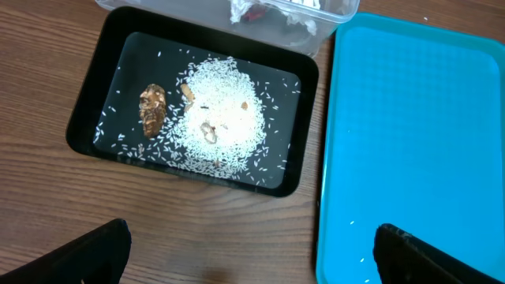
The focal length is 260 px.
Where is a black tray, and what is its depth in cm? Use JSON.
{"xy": [137, 31], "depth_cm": 34.0}
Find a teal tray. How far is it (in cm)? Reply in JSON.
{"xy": [413, 174], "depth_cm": 36.8}
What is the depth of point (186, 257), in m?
0.314
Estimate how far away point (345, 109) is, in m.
0.369
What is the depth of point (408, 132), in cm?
37.7
